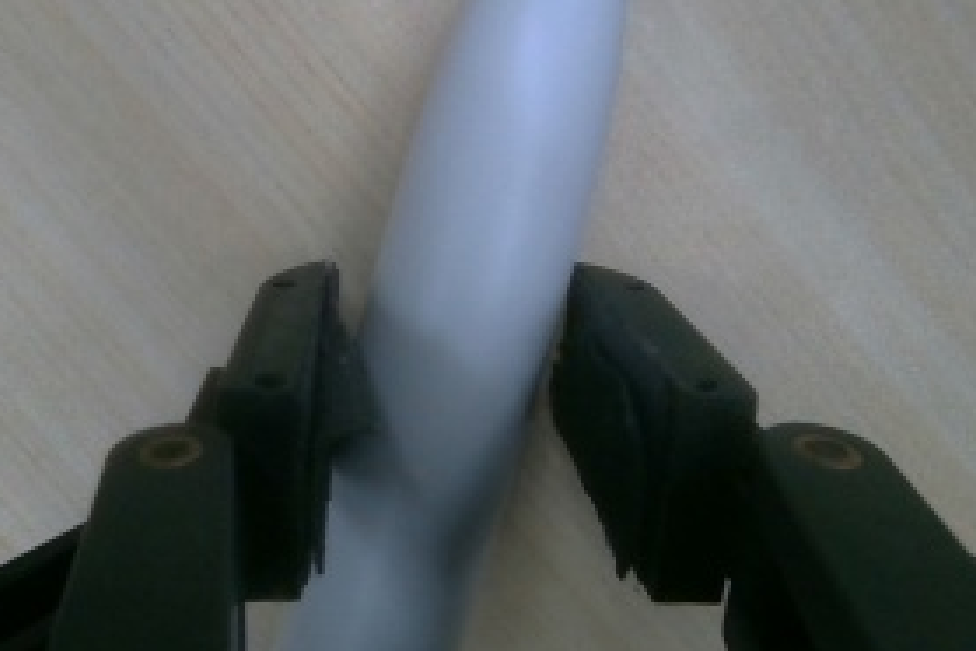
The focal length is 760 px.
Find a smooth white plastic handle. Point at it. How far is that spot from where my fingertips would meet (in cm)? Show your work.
Where the fingertips would meet: pixel (440, 317), depth: about 11.2 cm
Smooth white plastic handle: pixel (481, 243), depth: about 8.4 cm
Forward = object depth - fingertip depth = 8.4 - 11.2 = -2.8 cm
Right of the fingertips: about 0.2 cm
Down from the fingertips: about -1.0 cm
Straight-line distance = sqrt(forward^2 + right^2 + down^2) = sqrt((-2.8)^2 + 0.2^2 + (-1.0)^2) = 3.0 cm
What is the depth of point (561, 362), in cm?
9.5
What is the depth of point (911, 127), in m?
0.11
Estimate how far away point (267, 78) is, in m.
0.12
